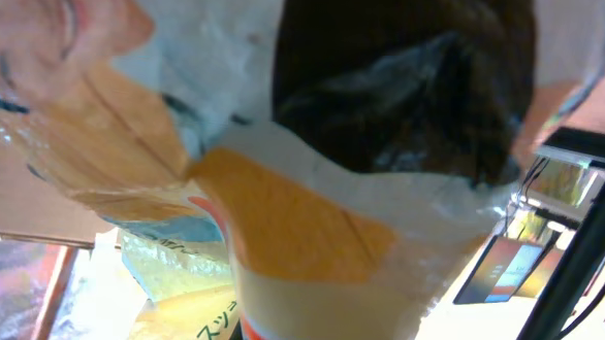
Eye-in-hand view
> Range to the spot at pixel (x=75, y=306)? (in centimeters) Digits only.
87.5
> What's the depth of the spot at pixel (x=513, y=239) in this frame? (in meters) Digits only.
1.513
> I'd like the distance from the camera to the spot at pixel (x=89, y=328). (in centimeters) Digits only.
90.2
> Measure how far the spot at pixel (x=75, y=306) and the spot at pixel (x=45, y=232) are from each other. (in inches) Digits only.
9.0
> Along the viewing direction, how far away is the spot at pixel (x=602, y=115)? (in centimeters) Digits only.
24.4
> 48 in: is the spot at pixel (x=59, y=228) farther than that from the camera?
No.
